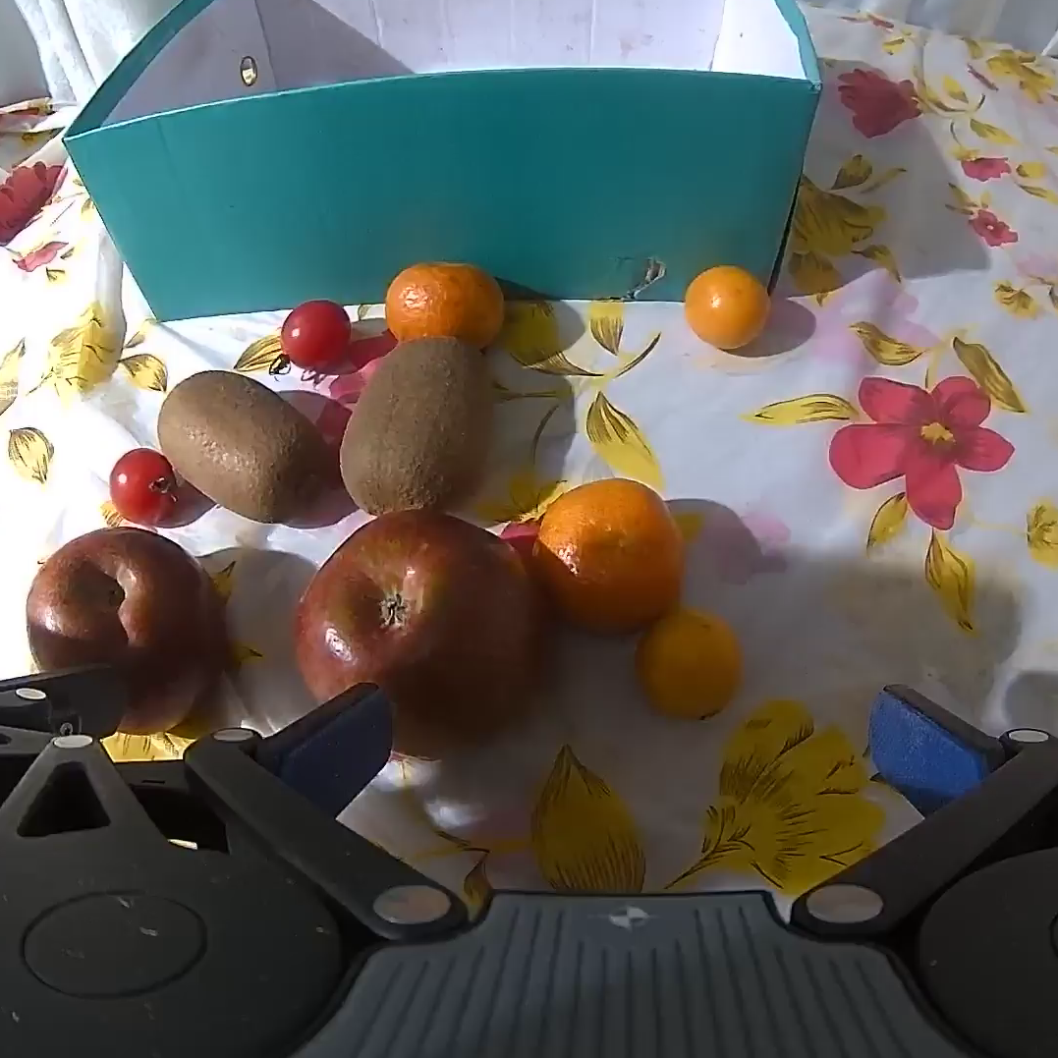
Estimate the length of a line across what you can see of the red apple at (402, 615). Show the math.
Physical size ≈ 6.5 cm
Endpoints: (325, 563), (533, 702)
Size in pixels = √((533 − 325)² + (702 − 563)²) = 250 px
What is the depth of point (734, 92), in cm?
20.7
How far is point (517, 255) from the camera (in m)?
0.27
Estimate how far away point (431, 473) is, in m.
0.22
